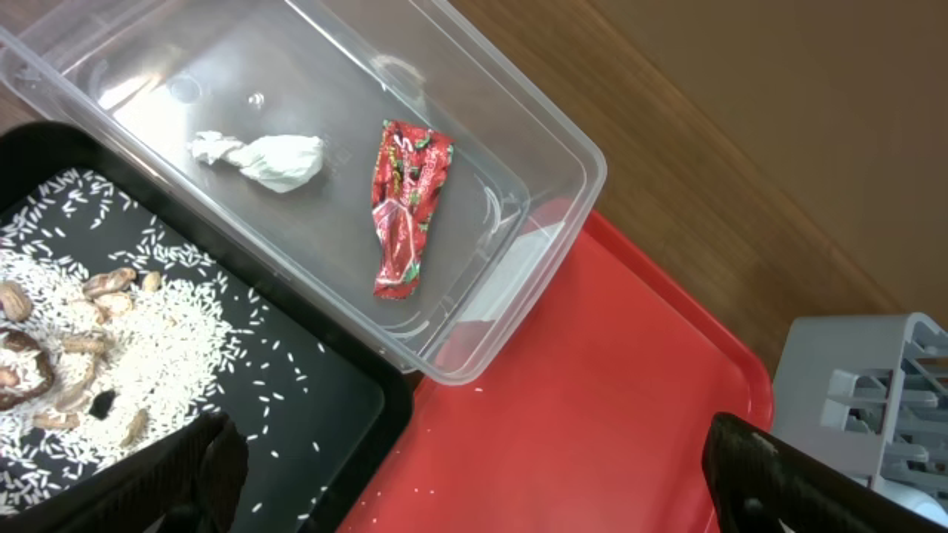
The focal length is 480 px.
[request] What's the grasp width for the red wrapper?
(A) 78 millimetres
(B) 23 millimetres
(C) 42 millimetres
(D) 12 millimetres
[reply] C
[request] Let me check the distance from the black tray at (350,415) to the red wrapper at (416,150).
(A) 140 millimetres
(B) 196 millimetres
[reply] B
